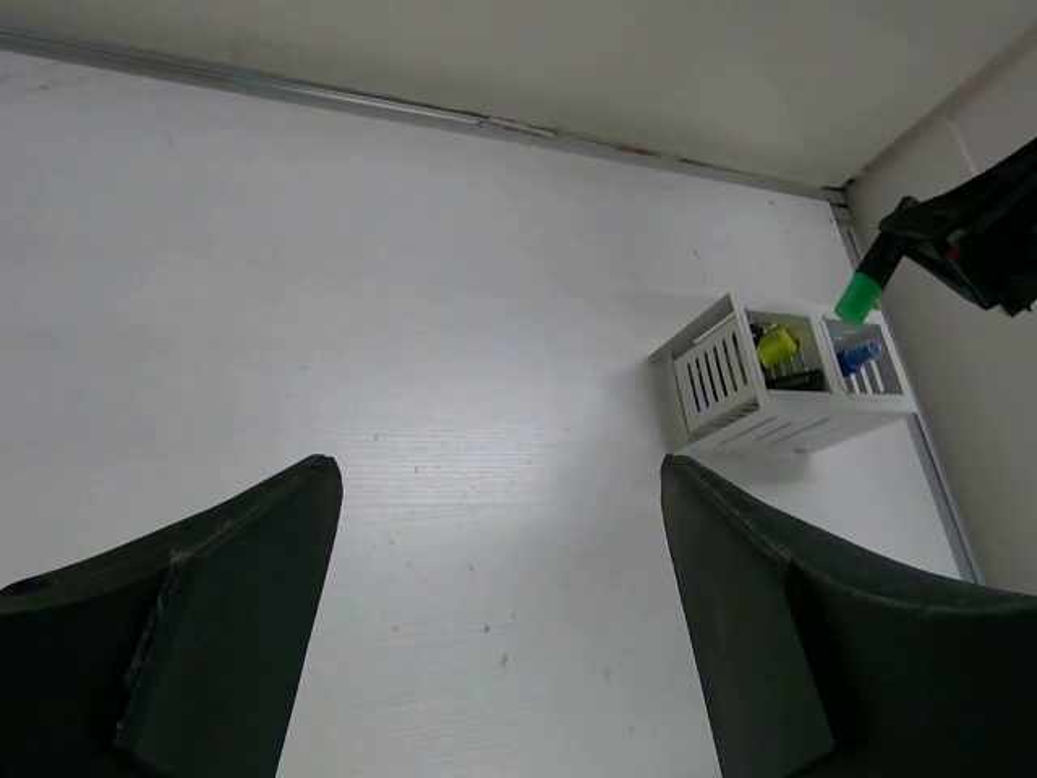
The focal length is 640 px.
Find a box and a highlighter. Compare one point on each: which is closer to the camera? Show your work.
Box: pixel (780, 396), depth ≈ 51.6 cm
Highlighter: pixel (861, 294), depth ≈ 46.1 cm
Depths: 46.1 < 51.6
Closer: highlighter
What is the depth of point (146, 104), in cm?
54.4
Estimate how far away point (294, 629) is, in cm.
11.8
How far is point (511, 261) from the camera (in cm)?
62.8
